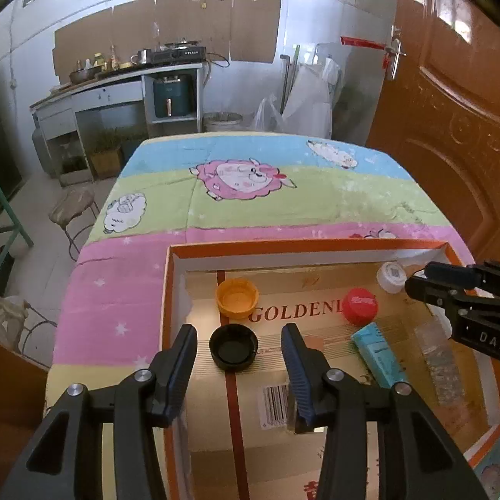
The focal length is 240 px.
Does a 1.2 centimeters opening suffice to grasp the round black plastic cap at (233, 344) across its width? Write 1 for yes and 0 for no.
0
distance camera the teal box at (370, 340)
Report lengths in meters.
Approximately 0.142 meters.
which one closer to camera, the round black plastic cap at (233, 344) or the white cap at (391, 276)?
Should be the round black plastic cap.
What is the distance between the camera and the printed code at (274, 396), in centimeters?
It's roughly 13.1 centimeters from the lens.
